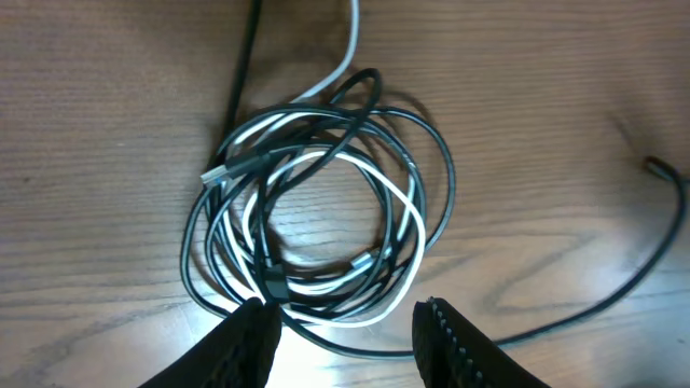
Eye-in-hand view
**Question:** Can you see whether the point at (597, 127) or the point at (211, 328) is farther from the camera?
**Answer:** The point at (597, 127) is the farther one.

**Question:** What's the straight distance from the point at (312, 319) over to the point at (597, 127)?
**Answer:** Somewhere around 25 cm.

**Question:** Distance of the point at (130, 51) from the lens?
**Answer:** The depth is 18 cm.

**Question:** Tell which is farther away: the point at (441, 163) or the point at (246, 93).
**Answer:** The point at (441, 163).

**Question:** What's the distance from my viewpoint to the point at (137, 349)?
**Answer:** Around 22 cm.

**Question:** Is the camera more than 43 cm away from the point at (312, 319)?
**Answer:** No.

**Question:** What's the spatial distance between the point at (211, 328) and the point at (246, 93)?
**Answer:** They're about 15 cm apart.

